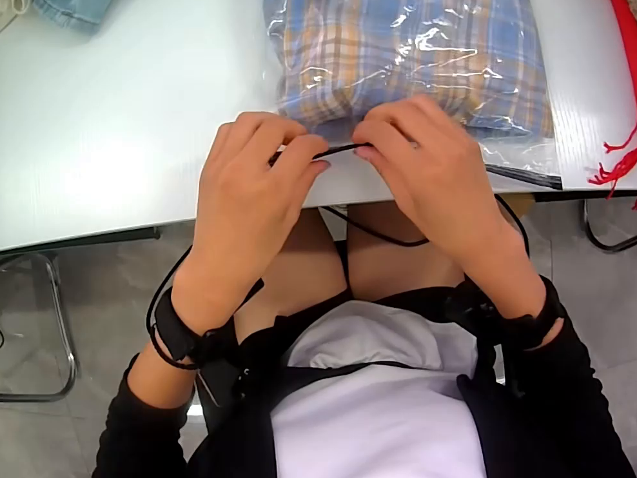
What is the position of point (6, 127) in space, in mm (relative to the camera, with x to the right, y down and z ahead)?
(-327, -128, 314)

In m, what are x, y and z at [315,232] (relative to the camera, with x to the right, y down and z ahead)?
(-0.004, -0.009, 0.561)

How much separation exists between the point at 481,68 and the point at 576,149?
128mm

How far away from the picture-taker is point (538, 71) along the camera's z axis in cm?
28.0

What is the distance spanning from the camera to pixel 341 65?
0.256 metres

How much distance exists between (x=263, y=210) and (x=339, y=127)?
0.374 feet

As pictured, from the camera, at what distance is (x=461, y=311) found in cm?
31.8

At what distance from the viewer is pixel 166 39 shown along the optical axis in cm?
30.7

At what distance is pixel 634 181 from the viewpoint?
307mm

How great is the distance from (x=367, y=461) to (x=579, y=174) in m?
0.310

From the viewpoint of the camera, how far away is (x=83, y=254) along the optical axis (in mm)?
1044

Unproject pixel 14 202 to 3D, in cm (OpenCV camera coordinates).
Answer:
(-31.6, -4.5, 32.6)

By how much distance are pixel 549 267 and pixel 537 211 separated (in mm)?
167

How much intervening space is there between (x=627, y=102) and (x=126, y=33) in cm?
50.5

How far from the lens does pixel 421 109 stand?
243 millimetres

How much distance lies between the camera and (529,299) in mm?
269

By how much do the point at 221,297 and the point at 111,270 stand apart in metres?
1.029

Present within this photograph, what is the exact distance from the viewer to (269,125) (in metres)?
0.239
